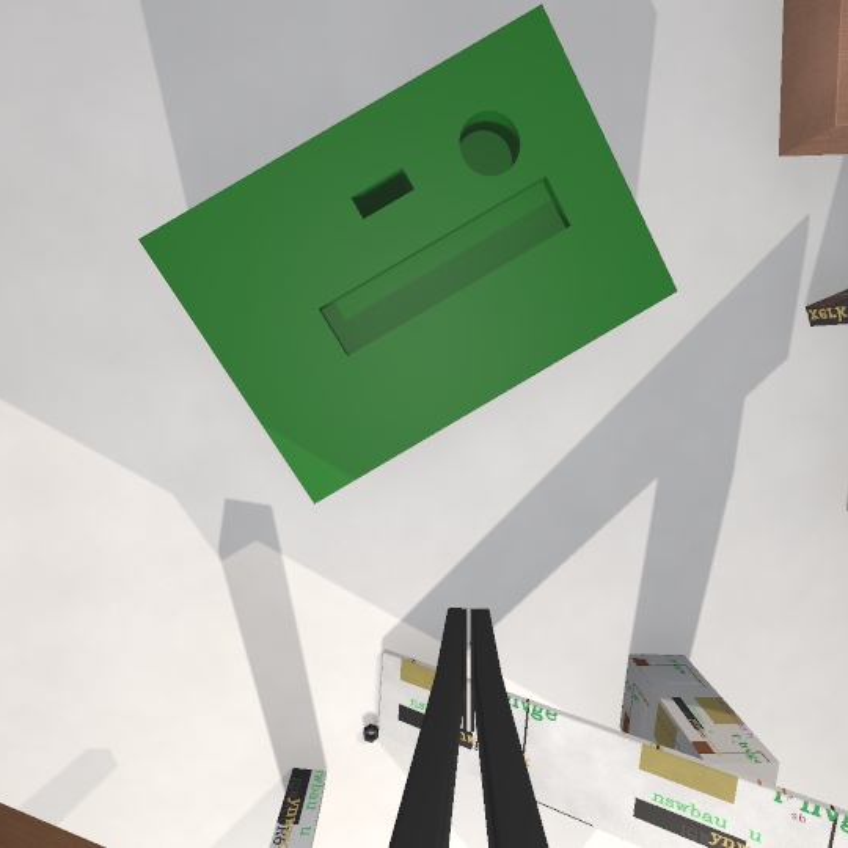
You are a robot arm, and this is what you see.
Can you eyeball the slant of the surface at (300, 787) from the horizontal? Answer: 90°
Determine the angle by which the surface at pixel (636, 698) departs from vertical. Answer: 0°
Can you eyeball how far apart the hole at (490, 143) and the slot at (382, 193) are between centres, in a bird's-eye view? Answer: 56mm
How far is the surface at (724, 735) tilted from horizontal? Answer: 90°
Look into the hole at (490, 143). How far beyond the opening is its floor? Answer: 21mm
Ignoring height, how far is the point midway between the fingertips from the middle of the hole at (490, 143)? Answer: 177mm
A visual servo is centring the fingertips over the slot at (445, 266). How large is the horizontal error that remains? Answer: 119mm
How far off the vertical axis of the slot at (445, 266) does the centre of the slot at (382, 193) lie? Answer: 44mm
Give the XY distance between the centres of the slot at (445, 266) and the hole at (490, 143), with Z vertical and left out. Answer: 60mm
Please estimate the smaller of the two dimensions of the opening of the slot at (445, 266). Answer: 26mm
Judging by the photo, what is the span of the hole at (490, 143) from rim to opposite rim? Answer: 29mm
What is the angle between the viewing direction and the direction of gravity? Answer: 8°
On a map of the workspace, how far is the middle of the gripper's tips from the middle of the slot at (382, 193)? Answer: 155mm
